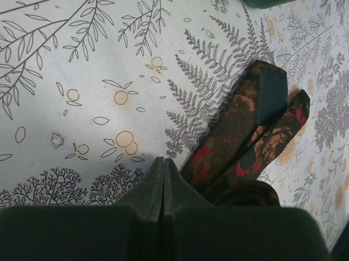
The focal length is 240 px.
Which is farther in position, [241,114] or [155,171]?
[241,114]

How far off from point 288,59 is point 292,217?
25.7cm

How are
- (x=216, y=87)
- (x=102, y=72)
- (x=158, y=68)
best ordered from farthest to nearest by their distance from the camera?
(x=216, y=87), (x=158, y=68), (x=102, y=72)

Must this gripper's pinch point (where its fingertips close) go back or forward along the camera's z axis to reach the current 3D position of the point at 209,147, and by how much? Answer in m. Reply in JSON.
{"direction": "forward", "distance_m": 0.024}

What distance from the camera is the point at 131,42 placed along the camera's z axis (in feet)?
0.443

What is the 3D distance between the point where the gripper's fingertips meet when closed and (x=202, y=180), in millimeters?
37

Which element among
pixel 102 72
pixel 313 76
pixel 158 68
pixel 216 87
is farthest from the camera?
pixel 313 76

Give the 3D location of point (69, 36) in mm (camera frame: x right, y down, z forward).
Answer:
(-52, -46, 114)

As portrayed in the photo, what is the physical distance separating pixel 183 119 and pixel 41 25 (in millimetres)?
98

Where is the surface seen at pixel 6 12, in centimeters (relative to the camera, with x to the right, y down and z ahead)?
(-7.1, -5.0, 9.7)

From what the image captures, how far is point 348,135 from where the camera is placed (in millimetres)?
395

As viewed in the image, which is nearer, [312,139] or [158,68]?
[158,68]

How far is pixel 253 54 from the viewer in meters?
0.211

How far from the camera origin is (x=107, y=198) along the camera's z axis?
13.2 cm

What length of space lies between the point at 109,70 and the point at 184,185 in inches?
2.94

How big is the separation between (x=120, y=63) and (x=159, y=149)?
59 mm

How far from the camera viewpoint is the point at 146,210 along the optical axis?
7.1cm

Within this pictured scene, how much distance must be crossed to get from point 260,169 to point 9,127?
0.602ft

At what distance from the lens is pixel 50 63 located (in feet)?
0.358

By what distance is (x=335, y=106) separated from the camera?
349mm

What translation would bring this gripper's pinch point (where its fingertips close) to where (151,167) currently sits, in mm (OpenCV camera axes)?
(-6, -1, -26)

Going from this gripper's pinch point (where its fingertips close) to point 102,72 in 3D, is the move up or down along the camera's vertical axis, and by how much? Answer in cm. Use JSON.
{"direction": "up", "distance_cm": 5.1}

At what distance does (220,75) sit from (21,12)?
13.4 cm

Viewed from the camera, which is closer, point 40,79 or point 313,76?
point 40,79

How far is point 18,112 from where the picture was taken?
102mm

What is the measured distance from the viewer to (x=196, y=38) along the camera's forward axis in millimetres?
167

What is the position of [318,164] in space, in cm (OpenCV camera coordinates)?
(19.8, 4.7, 32.4)
